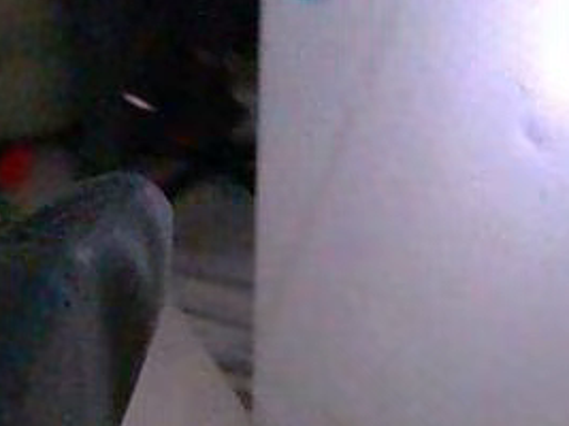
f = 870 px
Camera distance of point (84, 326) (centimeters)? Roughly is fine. 8 centimetres
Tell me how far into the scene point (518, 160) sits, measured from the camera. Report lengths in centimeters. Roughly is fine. 51 centimetres
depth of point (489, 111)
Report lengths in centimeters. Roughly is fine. 51 centimetres
